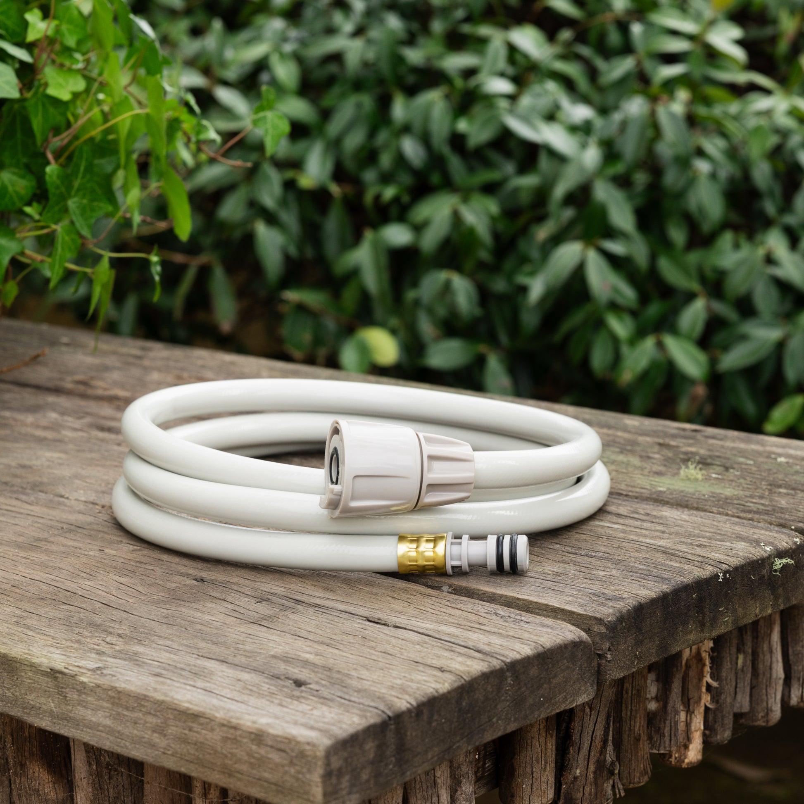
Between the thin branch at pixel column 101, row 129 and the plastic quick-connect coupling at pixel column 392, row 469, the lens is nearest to the plastic quick-connect coupling.
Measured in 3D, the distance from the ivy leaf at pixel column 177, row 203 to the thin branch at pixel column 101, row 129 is 0.07 m.
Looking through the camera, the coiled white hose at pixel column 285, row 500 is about 0.71 m away.
